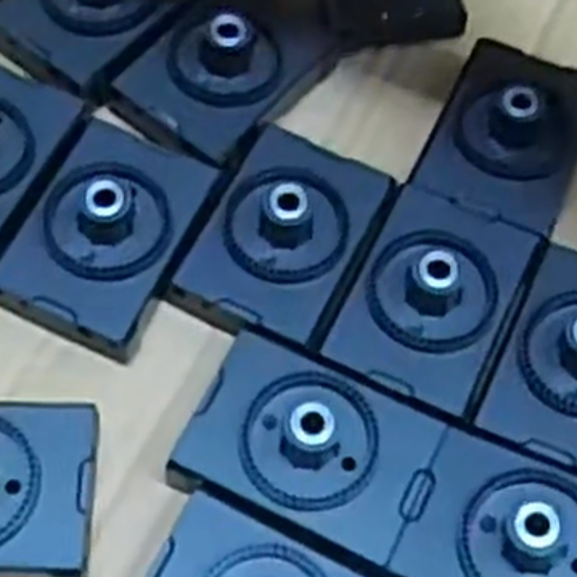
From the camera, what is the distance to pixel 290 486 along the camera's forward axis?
0.274 metres

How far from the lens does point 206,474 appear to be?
274 mm

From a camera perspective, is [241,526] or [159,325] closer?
[241,526]

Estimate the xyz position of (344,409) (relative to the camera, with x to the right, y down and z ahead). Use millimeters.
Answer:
(14, 30, 283)

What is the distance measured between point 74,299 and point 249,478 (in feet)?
0.214

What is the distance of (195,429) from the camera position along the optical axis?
27.9 centimetres

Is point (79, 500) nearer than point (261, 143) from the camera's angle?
Yes

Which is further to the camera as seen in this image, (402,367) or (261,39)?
(261,39)

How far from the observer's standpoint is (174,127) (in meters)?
0.317

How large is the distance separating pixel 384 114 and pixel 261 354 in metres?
0.093

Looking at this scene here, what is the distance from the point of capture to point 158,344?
0.997 feet

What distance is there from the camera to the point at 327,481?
0.903 feet

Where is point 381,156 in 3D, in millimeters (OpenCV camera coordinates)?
(27, -39, 330)

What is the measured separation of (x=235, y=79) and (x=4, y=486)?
132 millimetres

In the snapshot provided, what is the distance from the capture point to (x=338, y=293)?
0.297 meters

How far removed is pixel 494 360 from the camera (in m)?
0.288

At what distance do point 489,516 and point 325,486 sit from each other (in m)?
0.039

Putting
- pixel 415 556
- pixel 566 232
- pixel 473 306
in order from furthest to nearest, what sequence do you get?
pixel 566 232 > pixel 473 306 > pixel 415 556

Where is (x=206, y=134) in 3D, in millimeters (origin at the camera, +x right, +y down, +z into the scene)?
(-23, -44, 317)

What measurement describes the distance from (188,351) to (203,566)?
0.206 ft

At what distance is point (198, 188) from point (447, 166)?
70mm

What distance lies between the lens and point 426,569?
10.46 inches

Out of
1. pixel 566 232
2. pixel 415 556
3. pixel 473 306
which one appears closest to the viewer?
pixel 415 556
